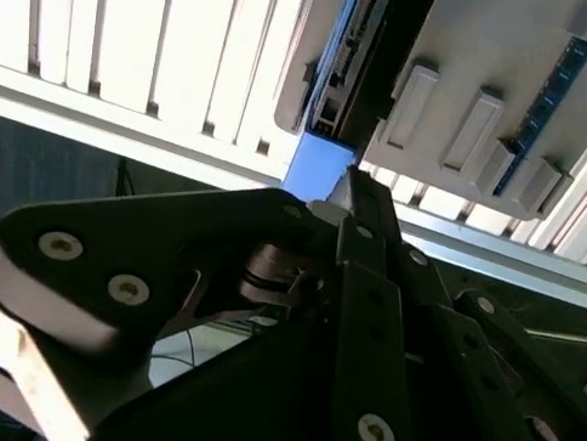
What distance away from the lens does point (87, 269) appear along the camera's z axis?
74 mm

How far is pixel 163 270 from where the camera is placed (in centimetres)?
8.0

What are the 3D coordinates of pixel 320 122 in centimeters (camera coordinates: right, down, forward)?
(1.0, -3.5, 17.3)

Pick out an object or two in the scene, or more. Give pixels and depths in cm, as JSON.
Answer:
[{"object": "holder", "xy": [511, 56], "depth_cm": 28.8}, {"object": "disk", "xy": [358, 33], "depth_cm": 15.7}]

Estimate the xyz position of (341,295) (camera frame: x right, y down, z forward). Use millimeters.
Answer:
(9, 14, 88)

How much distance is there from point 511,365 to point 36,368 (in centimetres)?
9.5

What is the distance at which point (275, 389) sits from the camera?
0.071 metres

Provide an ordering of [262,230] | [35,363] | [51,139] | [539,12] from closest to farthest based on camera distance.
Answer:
[35,363]
[262,230]
[539,12]
[51,139]

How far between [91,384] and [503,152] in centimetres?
29.7

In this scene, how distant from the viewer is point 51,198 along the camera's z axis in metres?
1.313

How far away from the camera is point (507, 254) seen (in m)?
0.369

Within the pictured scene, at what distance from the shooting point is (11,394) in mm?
84

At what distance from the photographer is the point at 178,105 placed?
1.094 feet

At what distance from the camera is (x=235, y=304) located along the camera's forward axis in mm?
114

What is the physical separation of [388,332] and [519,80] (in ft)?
0.879

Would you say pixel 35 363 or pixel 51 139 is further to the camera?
pixel 51 139

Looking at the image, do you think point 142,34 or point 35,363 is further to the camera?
point 142,34

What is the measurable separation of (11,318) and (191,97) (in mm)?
275
